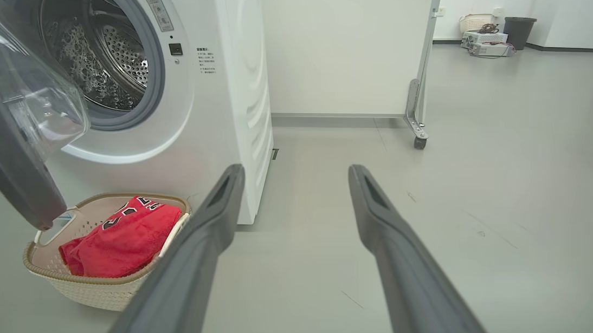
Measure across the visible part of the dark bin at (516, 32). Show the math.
Real span ~ 22.8 cm
Edges: (503, 31), (529, 34)
Span in pixels = sqrt((529 - 503)**2 + (34 - 31)**2) = 26 px
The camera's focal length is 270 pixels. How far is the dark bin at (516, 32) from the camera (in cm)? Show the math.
Distance from the camera = focal length * real span / span in pixels = 270 * 22.8 / 26 = 236.8 cm
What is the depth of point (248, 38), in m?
0.647
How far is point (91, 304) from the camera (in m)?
0.525
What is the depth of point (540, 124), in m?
1.040
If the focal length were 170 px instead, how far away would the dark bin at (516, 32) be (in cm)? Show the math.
Distance from the camera = focal length * real span / span in pixels = 170 * 22.8 / 26 = 149.1 cm
